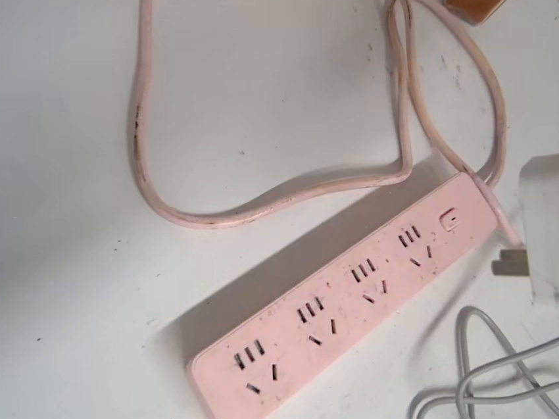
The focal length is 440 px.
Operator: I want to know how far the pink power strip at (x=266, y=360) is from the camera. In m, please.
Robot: I'd say 0.23 metres.
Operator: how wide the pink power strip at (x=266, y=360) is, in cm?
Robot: I'd estimate 4 centimetres.
